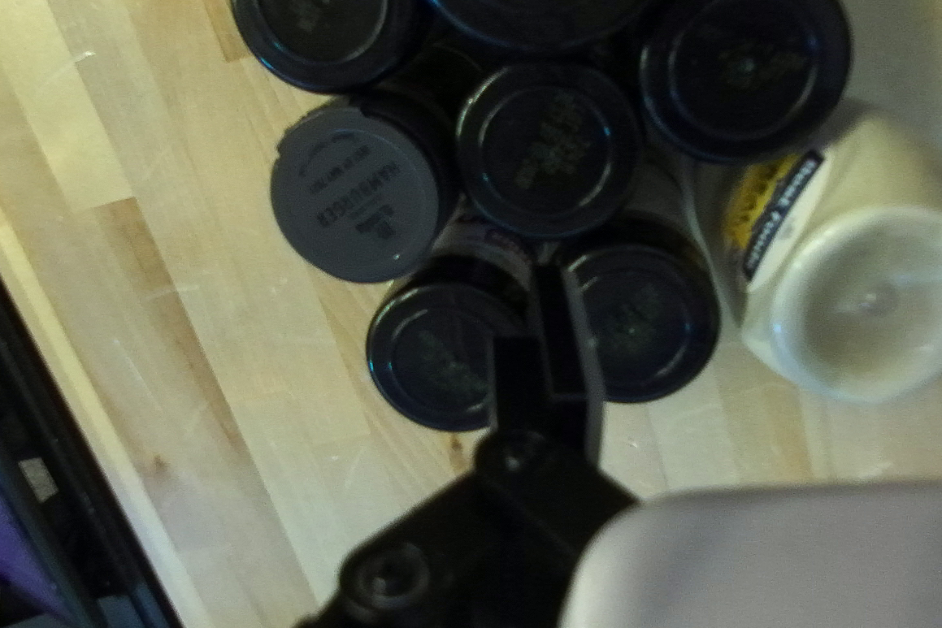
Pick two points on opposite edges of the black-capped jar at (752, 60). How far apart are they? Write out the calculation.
True span ~ 4.3 cm
Opposite edges: (643, 48), (848, 71)
Apparent span = sqrt((848 - 643)**2 + (71 - 48)**2) = 206 px
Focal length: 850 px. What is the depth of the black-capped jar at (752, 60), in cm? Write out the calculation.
Distance = focal length * true span / apparent span = 850 * 4.3 / 206 = 17.7 cm
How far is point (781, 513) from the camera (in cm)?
9.0
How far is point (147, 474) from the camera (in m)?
0.38
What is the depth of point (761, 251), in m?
0.18
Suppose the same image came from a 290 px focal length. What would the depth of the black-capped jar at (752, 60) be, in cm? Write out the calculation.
Distance = focal length * true span / apparent span = 290 * 4.3 / 206 = 6.1 cm
